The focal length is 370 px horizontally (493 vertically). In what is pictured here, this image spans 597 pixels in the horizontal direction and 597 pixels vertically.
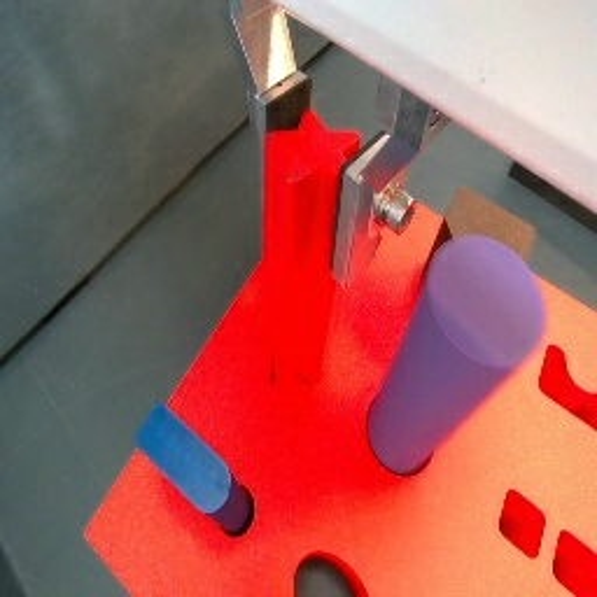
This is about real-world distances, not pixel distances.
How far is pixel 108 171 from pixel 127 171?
1.4 cm

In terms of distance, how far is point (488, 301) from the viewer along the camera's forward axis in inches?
3.98

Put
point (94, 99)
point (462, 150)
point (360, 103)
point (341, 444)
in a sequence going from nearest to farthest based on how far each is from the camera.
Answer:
point (341, 444) → point (94, 99) → point (462, 150) → point (360, 103)

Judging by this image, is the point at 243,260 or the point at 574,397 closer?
the point at 574,397

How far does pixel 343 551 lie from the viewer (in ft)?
0.544

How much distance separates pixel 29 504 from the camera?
220 mm

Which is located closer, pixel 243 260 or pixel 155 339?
pixel 155 339

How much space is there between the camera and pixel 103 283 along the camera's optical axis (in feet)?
0.923

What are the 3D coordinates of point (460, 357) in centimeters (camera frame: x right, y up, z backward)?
(4.6, -1.2, -9.9)

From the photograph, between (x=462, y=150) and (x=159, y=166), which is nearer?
(x=159, y=166)

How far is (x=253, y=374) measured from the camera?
19.9 centimetres

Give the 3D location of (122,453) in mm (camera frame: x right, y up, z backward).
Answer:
(-108, -73, -232)

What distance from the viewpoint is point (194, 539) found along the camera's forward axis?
0.168 meters

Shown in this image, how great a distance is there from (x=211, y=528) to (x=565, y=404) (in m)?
0.200

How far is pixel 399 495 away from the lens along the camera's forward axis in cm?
17.5

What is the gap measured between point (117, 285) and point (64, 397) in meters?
0.071

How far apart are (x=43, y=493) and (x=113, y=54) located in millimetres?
237

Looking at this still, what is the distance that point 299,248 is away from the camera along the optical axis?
13.6cm

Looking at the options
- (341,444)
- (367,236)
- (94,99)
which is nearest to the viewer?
(367,236)

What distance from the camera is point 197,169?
0.326 m

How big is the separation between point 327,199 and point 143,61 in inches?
9.46

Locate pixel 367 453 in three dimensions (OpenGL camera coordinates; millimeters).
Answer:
(38, -57, -183)

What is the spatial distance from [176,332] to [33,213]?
4.67 inches
